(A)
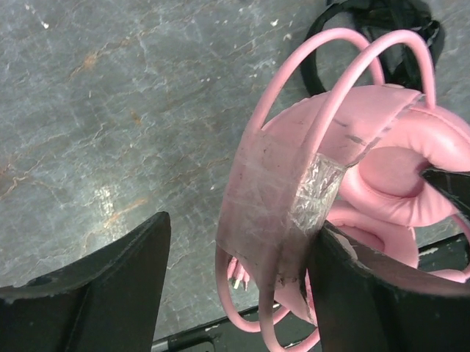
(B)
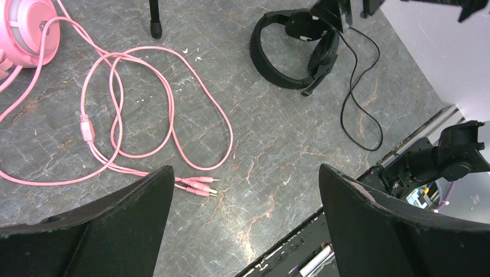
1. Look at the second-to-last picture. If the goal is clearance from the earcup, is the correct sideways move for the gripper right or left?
Left
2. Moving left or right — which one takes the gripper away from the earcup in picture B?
Right
